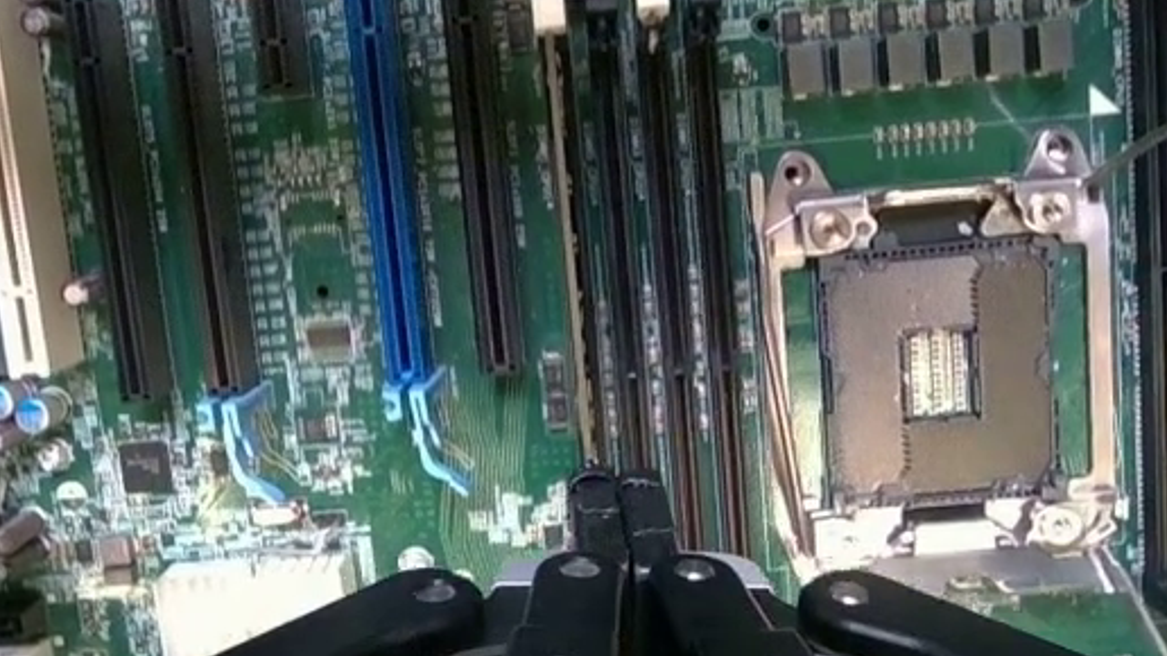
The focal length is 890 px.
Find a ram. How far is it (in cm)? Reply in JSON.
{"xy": [562, 234], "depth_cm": 19.5}
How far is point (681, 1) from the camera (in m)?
0.19
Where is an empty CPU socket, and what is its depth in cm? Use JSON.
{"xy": [941, 367], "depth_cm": 19.5}
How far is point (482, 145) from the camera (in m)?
0.19
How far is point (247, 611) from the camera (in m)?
0.20
